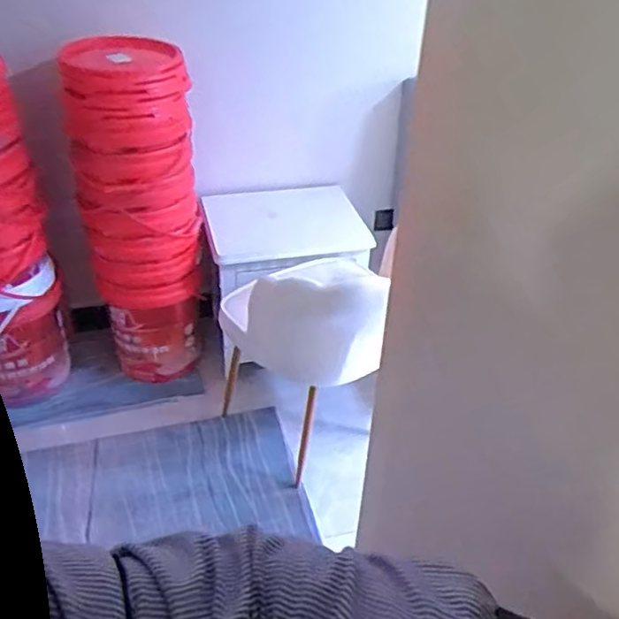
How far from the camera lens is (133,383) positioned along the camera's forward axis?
1945 millimetres

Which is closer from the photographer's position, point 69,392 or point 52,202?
point 52,202

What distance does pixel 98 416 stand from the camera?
73.38 inches

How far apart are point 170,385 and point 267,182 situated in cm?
73.8

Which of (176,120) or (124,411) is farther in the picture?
(124,411)

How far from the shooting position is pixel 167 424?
1859 mm

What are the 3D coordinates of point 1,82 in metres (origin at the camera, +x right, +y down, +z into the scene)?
(-0.687, -0.506, 1.412)

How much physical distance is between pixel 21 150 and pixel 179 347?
2.352ft

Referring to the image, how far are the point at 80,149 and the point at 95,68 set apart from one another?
0.664 feet

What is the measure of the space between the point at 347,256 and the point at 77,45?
0.87 metres

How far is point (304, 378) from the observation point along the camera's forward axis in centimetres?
148.1

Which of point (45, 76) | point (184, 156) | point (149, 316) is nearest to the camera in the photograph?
point (45, 76)

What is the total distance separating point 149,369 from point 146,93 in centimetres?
82.7

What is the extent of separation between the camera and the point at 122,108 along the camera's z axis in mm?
1485

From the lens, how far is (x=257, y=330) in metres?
1.46

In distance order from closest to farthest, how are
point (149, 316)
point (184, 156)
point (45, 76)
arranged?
point (45, 76) → point (184, 156) → point (149, 316)

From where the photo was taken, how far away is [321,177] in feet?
6.98

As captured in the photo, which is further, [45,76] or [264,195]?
[264,195]

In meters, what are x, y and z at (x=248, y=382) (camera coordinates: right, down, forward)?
(-0.195, 0.232, 2.014)

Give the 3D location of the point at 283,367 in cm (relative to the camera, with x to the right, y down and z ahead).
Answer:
(-6.2, 13.7, 150.1)

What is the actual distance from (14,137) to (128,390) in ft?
2.63

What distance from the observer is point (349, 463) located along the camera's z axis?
5.958 feet

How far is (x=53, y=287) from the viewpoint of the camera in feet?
5.79
